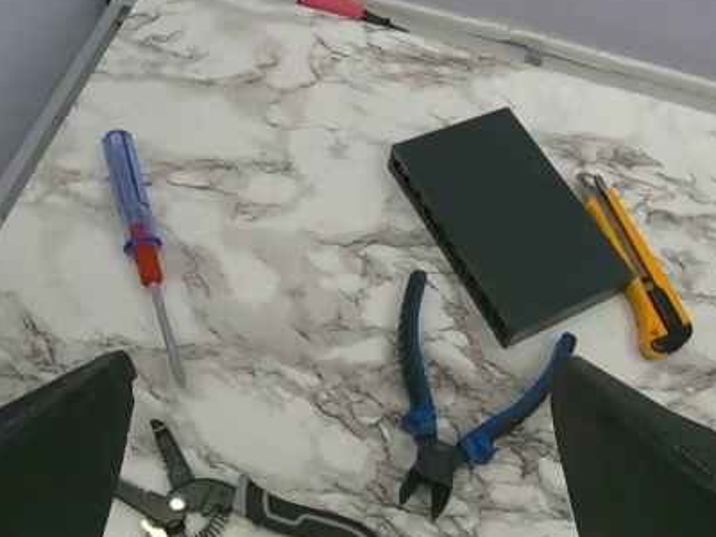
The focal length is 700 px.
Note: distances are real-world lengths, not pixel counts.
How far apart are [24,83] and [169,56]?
10.6cm

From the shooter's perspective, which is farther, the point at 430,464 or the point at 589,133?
the point at 589,133

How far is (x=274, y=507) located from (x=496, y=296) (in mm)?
184

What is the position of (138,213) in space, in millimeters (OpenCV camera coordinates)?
(-139, -34, 448)

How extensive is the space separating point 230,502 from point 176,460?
0.126 ft

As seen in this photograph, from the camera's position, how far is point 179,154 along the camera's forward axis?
1.635 feet

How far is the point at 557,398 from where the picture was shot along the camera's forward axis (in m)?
0.14

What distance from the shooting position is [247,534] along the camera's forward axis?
0.38 metres

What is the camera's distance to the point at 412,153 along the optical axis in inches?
19.24

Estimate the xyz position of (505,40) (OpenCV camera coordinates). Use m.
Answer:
(0.128, -0.197, 0.605)

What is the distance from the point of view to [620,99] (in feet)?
1.88

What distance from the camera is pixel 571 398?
0.13 metres

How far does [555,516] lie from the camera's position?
1.306ft

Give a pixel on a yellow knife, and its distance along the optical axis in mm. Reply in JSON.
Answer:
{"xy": [632, 265], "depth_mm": 475}

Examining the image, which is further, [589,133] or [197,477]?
[589,133]

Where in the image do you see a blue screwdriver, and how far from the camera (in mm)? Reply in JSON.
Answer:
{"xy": [144, 247], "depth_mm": 436}

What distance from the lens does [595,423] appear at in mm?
121

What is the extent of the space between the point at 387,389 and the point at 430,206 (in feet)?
0.41

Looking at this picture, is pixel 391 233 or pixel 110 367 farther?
pixel 391 233
